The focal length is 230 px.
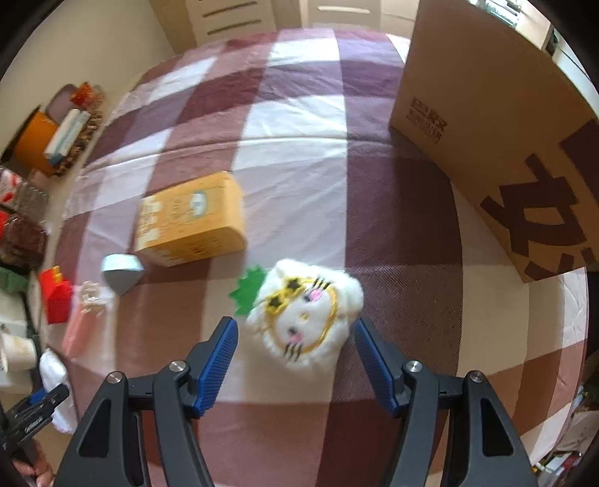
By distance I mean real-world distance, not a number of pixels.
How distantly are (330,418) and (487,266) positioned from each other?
0.185m

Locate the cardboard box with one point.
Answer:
(487, 123)

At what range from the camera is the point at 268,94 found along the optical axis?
0.223 metres

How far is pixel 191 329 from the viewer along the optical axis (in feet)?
0.545

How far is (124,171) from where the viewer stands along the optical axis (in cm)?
22.1

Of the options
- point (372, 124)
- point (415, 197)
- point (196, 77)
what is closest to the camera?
point (415, 197)

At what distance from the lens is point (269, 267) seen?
0.565 feet

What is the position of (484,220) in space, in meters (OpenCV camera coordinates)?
(0.181, -0.036, 0.162)

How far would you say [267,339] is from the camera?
0.131m

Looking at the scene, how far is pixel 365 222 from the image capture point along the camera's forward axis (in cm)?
17.4

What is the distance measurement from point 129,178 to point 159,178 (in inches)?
2.27

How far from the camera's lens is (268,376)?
0.500 feet

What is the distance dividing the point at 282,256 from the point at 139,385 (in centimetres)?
13.1

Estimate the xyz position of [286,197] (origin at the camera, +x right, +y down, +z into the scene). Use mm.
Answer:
(-7, -50, 185)

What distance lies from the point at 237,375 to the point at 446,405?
14.2 cm

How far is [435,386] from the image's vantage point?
0.200ft

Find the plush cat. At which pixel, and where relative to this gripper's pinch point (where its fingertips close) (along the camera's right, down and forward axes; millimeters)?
[305, 318], offset (5, -2, 0)

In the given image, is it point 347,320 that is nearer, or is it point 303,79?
point 347,320

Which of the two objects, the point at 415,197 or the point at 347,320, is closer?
the point at 347,320
